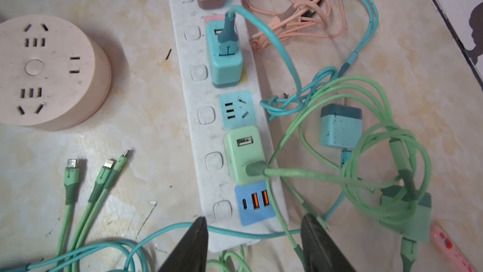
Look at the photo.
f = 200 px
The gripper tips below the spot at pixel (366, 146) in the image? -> Yes.
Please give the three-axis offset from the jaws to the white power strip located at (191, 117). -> 64 millimetres to the left / 2 millimetres up / 107 millimetres forward.
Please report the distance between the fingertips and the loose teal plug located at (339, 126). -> Roughly 160 millimetres.
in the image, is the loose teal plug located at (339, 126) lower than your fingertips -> No.
